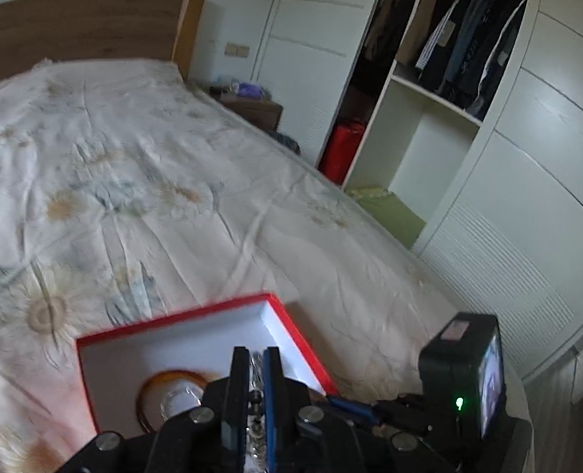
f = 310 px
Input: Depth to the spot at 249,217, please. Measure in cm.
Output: 45.9 centimetres, roughly.
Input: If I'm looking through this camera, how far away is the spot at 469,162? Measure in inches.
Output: It's 40.3 inches away.
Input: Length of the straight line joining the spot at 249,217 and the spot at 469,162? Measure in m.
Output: Straight line: 0.987 metres.
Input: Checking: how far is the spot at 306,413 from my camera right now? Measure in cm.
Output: Roughly 7.3 centimetres from the viewpoint.
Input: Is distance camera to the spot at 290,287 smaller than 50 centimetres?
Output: Yes
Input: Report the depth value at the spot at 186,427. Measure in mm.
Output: The depth is 63 millimetres.
